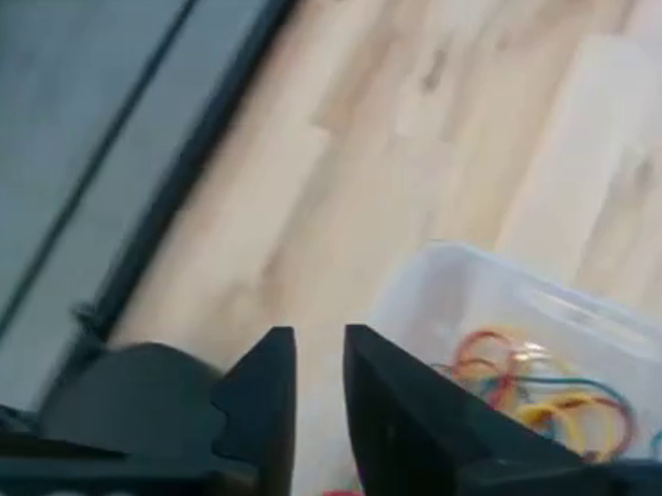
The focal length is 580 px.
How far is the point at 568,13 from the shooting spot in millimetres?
368

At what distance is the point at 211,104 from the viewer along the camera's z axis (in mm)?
450

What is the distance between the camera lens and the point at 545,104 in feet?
1.140

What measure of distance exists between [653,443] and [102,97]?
85.37 inches

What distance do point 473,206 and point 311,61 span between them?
0.186 m

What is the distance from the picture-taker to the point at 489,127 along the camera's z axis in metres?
0.355

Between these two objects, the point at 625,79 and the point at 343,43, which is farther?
the point at 343,43

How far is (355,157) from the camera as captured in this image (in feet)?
1.266

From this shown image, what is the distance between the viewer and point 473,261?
323 millimetres

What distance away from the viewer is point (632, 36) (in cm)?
34.4

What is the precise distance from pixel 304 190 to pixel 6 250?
6.159 feet

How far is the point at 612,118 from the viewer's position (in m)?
0.327

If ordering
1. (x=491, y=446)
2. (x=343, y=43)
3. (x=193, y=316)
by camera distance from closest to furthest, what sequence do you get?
(x=491, y=446) → (x=193, y=316) → (x=343, y=43)

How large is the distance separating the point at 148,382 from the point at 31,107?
228.4cm

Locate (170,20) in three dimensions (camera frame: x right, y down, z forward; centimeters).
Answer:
(-61.0, -86.1, 213.5)

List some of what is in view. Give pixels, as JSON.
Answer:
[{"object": "clear bin", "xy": [589, 391]}]

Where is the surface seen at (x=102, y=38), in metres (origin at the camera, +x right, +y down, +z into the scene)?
(-0.925, -0.849, 2.250)
